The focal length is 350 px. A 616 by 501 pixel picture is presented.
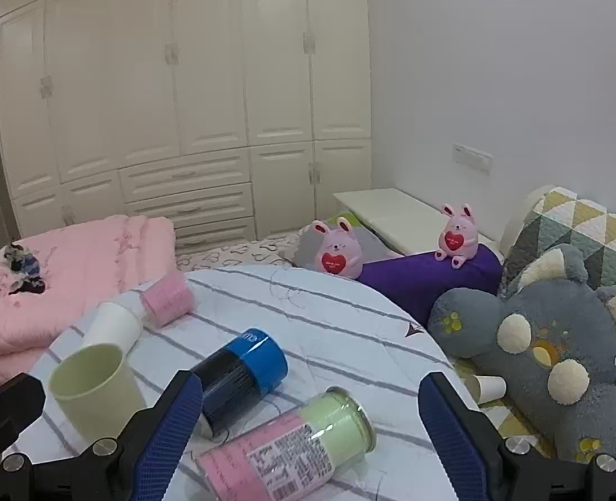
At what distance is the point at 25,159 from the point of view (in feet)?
5.077

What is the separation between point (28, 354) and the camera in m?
0.720

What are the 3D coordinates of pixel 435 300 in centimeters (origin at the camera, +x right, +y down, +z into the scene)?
(32.8, 12.3, 84.7)

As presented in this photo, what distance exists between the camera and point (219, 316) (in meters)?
0.472

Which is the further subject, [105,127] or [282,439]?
[105,127]

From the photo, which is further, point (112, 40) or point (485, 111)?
point (112, 40)

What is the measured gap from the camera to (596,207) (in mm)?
703

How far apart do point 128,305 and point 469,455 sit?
54.5cm

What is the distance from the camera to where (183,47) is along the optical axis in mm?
1634

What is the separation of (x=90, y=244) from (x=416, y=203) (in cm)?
152.8

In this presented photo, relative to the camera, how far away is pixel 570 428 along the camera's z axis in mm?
459

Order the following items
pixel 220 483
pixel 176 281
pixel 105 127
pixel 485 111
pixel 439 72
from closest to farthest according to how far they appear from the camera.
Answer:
1. pixel 220 483
2. pixel 176 281
3. pixel 485 111
4. pixel 439 72
5. pixel 105 127

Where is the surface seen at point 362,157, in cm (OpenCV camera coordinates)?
(35.2, -61.2, 220.8)

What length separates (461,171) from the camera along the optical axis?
1.393m

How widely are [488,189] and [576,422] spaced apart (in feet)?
3.285

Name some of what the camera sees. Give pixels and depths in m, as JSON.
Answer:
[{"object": "pink-and-green can", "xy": [287, 454], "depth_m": 0.212}, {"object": "grey plush toy", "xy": [558, 347], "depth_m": 0.565}]

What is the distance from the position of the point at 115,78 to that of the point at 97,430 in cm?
199.4

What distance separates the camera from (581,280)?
23.27 inches
